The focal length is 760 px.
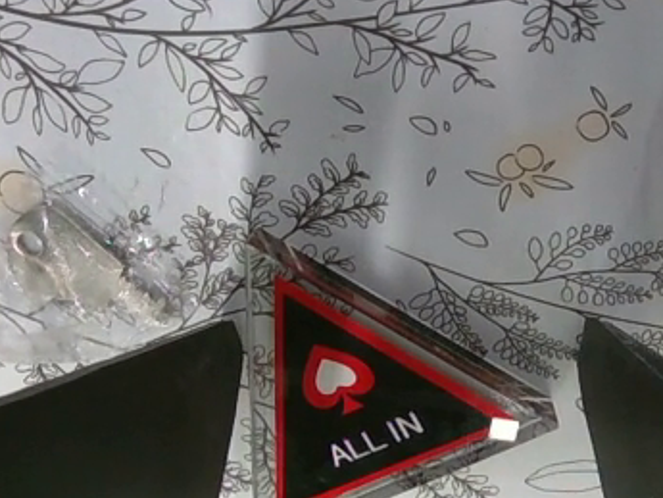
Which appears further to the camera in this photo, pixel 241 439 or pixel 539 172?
pixel 241 439

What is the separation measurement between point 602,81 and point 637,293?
0.139 feet

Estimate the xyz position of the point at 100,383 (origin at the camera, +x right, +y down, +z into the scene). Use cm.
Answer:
(-3.2, 1.9, 10.8)

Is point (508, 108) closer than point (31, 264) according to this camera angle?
Yes

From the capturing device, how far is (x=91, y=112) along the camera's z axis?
0.470ft

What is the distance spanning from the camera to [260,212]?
146 mm

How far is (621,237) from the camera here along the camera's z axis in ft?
0.456

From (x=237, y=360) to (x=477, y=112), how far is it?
66mm

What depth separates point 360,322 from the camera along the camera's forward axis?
0.145m

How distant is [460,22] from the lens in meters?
0.129

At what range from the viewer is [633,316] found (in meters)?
0.144

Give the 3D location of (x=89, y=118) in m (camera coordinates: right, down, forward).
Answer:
(-0.044, -0.024, 0.144)

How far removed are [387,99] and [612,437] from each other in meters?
0.071

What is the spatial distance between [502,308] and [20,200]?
0.314ft

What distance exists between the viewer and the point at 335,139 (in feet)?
0.457

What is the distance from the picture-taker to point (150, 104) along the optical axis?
14.1 centimetres

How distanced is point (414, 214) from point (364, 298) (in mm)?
20

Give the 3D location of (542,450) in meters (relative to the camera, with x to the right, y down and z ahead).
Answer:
(0.046, 0.044, 0.158)

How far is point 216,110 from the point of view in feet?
0.460
